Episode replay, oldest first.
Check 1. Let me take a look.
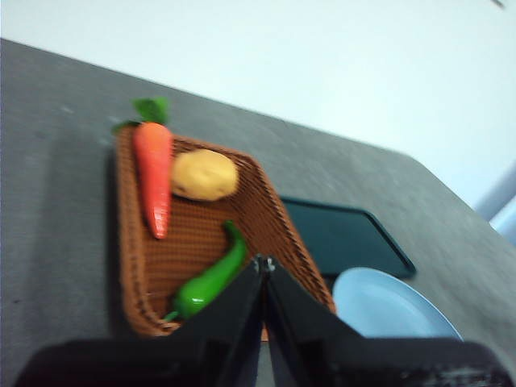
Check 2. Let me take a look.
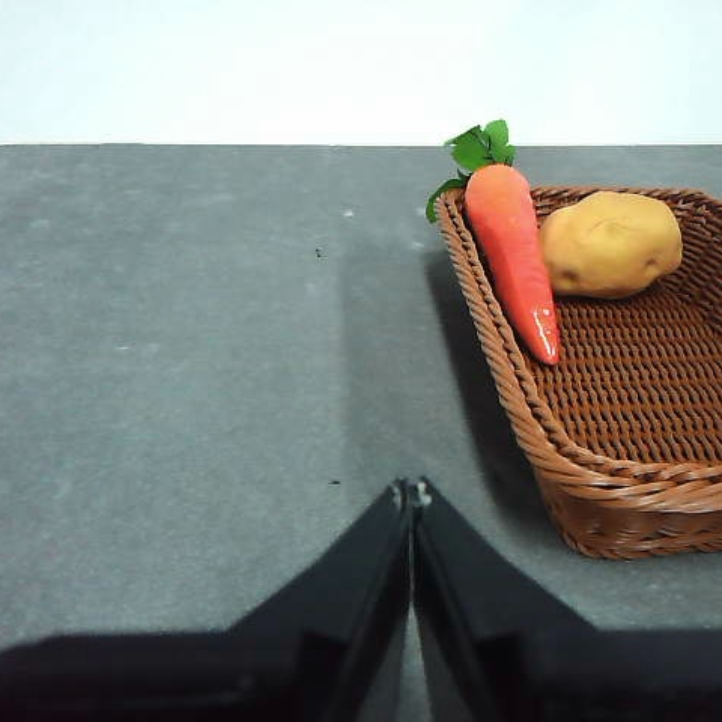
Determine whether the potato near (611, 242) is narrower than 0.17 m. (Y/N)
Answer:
Y
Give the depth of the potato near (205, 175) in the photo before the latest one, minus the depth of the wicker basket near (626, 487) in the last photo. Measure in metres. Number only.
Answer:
0.220
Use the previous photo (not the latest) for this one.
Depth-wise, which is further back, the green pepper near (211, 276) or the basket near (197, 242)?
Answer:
basket
